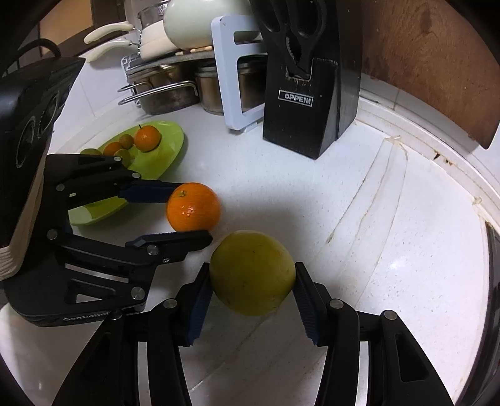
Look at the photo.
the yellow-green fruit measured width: 1.8 inches
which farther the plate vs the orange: The plate
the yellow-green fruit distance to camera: 3.4 inches
